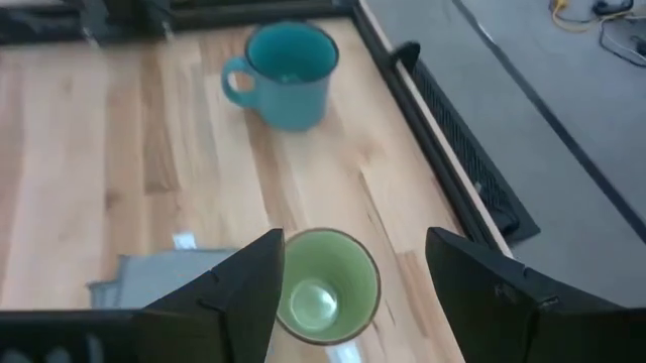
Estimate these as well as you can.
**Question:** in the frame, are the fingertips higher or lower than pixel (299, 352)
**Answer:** higher

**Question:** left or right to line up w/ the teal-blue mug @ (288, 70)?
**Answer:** left

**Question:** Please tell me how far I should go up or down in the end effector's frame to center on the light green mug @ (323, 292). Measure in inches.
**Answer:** down by 6.9

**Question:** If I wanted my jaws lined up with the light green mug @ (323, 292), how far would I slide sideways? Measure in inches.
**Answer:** left by 0.5

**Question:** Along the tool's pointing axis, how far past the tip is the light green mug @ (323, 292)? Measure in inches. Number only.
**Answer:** 7.4

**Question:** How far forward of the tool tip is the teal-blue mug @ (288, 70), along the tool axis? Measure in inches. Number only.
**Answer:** 14.7

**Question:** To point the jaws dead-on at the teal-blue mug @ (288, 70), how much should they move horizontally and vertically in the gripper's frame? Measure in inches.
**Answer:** left by 2.4, up by 1.7

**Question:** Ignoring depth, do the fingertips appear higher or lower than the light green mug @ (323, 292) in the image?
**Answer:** higher

